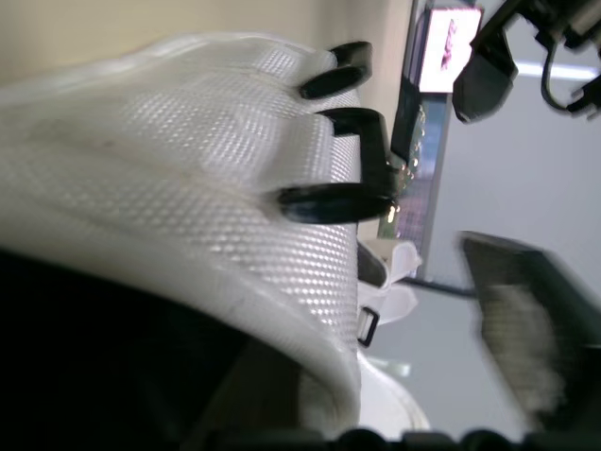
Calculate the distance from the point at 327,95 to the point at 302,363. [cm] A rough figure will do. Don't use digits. Eight centimetres
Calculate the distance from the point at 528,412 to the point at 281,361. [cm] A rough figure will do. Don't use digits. Five centimetres
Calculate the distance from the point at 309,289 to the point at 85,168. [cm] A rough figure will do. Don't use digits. Five centimetres
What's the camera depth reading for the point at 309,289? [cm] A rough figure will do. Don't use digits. Seven centimetres
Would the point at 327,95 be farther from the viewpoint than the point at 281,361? Yes
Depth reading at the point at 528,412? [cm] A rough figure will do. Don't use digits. Seven centimetres
